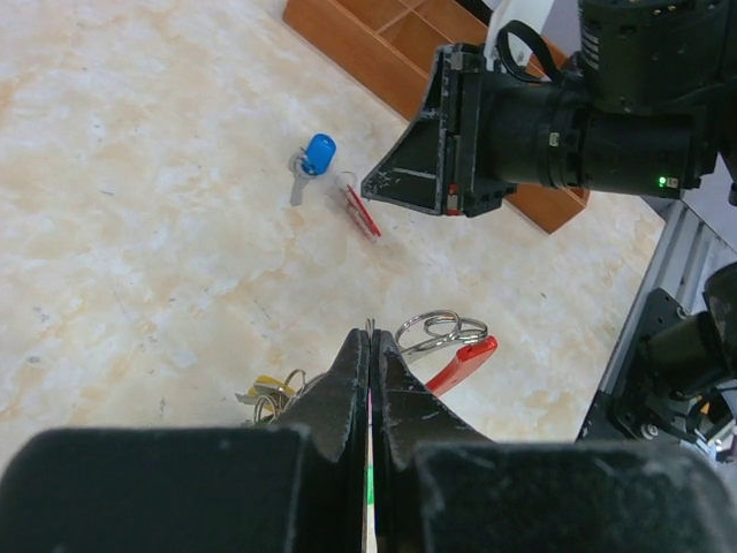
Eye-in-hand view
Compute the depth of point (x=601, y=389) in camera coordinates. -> 432 millimetres
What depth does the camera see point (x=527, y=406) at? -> 388 millimetres
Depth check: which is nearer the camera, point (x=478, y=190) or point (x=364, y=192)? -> point (x=478, y=190)
